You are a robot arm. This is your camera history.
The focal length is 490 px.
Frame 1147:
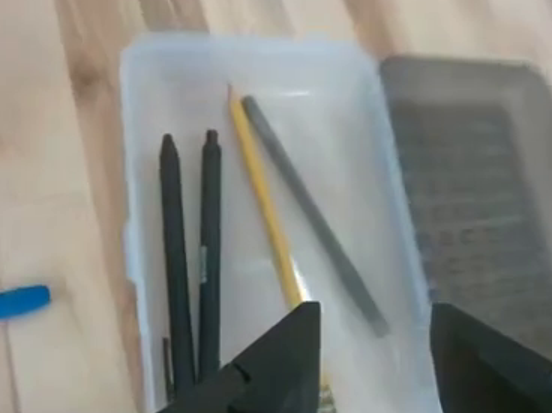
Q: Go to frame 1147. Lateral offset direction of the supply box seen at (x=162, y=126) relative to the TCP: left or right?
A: left
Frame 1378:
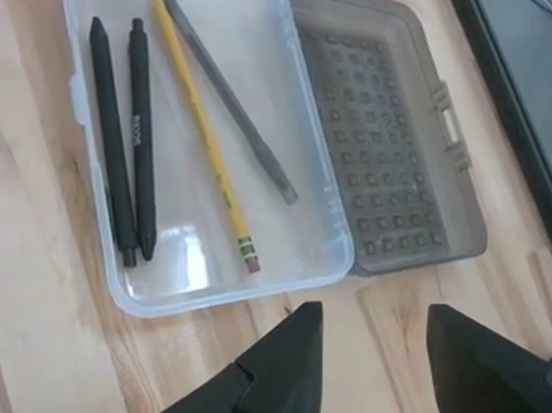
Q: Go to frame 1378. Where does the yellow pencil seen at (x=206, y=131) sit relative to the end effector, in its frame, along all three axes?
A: 8.5cm to the left, 1.4cm up, 19.7cm forward
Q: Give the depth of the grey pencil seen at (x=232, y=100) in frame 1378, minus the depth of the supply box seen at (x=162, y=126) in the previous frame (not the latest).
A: 4.7cm
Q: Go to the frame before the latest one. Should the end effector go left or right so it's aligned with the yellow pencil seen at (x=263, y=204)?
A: left
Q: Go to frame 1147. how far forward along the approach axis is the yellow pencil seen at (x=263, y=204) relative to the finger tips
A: 15.1cm
